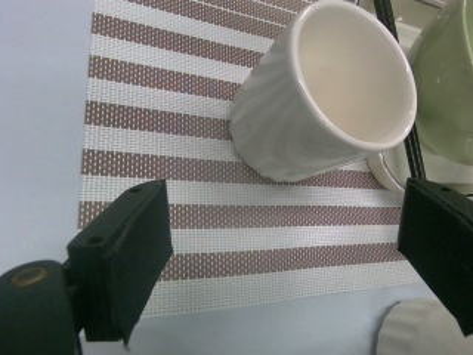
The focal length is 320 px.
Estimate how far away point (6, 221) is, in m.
0.12
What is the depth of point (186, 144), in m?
0.16
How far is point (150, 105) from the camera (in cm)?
15.4
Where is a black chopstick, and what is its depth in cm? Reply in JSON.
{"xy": [416, 161], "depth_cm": 19.3}
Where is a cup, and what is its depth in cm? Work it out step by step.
Position in the image: (356, 77)
Edge pixels: (231, 119), (403, 57)
Size in the image = sqrt((403 - 231)^2 + (119 - 57)^2) = 183 px
True size ≈ 8.1 cm
Distance = focal length * true size / size in the image = 320 * 8.1 / 183 = 14.2 cm
